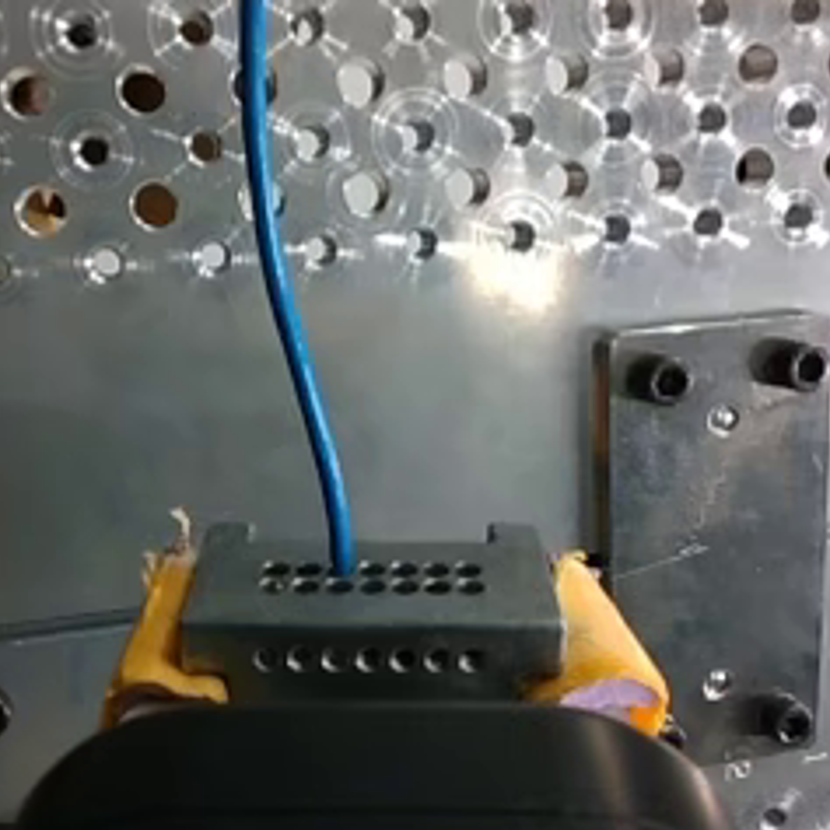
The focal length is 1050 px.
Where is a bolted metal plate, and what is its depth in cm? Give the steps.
Location: (712, 432)
Endpoints: (714, 323), (714, 761)
Span in the image = 761 - 323 = 438 px
True span: about 9.9 cm
Distance from the camera = focal length * true span / span in the image = 1050 * 9.9 / 438 = 23.7 cm
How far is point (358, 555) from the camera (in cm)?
12.2
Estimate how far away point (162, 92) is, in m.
0.19
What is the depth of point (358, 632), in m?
0.11
